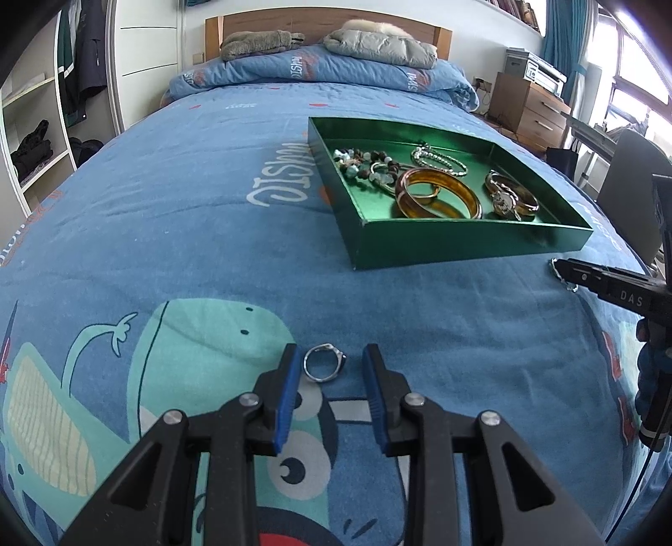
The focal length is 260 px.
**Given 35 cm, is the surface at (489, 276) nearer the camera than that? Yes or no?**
Yes

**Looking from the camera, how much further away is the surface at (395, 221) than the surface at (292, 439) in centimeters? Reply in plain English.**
About 3.3 cm further away.

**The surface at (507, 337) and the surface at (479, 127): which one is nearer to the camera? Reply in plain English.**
That would be the surface at (507, 337).

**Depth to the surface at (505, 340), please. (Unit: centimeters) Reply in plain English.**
About 12.5 cm from the camera.

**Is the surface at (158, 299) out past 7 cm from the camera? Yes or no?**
Yes

